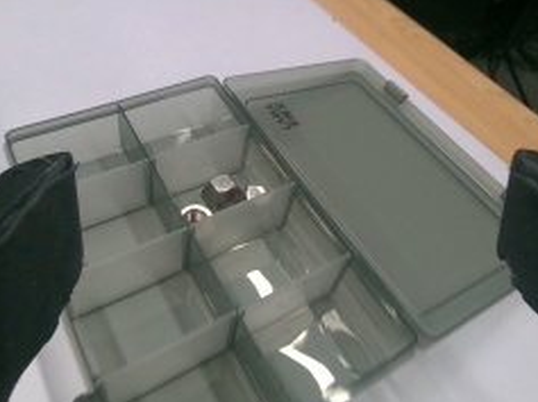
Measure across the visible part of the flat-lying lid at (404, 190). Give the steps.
True size ~ 19.7 cm
Edge pixels: (305, 69), (493, 299)
Size in the image = sqrt((493 - 305)**2 + (299 - 69)**2) = 297 px
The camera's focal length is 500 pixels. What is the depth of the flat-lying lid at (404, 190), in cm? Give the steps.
Depth = focal length * true size / size in the image = 500 * 19.7 / 297 = 33.2 cm
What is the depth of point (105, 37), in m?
0.40
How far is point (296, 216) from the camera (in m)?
0.29
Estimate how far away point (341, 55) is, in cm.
42.0
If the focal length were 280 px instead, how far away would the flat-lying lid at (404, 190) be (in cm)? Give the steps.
Depth = focal length * true size / size in the image = 280 * 19.7 / 297 = 18.6 cm
